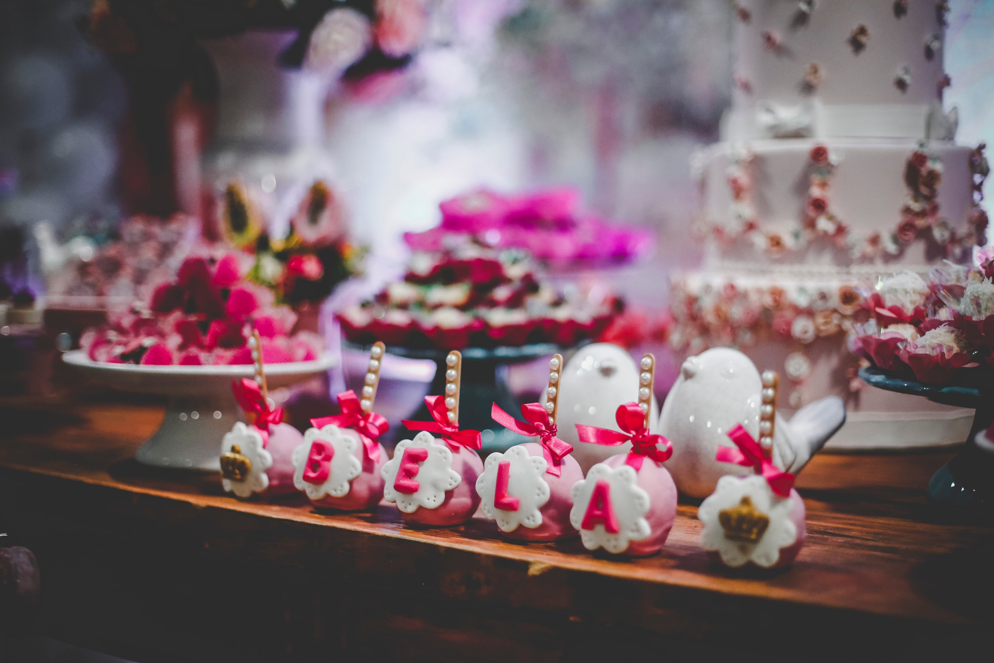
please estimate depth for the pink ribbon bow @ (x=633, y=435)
It's about 0.589 metres away.
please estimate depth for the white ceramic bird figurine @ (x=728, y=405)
It's about 0.673 metres away.
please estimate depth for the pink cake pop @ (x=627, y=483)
It's about 0.571 metres away.
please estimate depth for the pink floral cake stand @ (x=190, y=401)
It's about 0.771 metres away.
